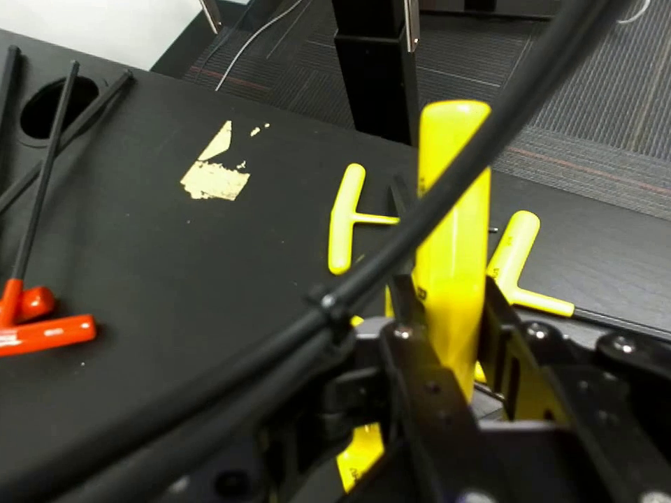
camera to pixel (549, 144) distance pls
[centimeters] 122.8 cm.
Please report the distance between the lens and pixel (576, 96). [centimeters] It's about 127.4 cm away.
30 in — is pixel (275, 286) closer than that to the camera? yep
